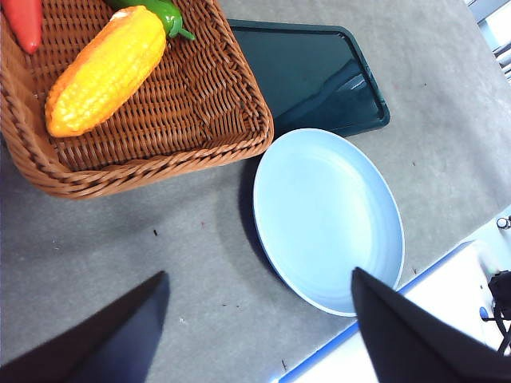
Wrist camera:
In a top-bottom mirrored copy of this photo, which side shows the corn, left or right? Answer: Left
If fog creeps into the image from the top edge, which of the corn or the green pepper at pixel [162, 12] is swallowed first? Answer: The green pepper
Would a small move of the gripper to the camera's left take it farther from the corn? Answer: No
